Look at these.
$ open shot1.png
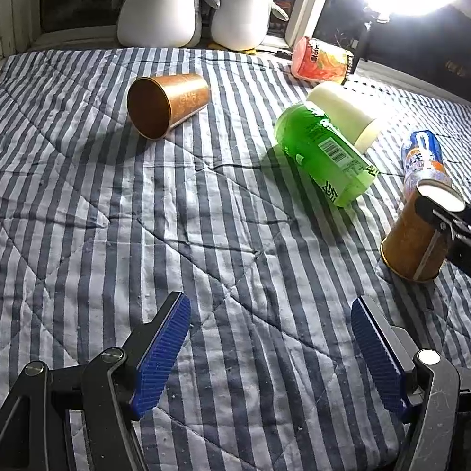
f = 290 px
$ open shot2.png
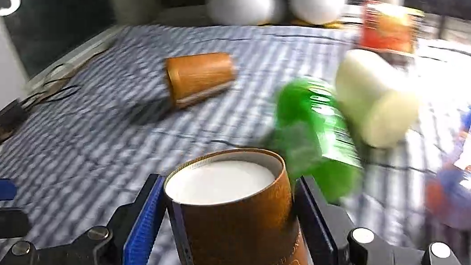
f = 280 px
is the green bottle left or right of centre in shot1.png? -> Right
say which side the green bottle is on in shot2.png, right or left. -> Right
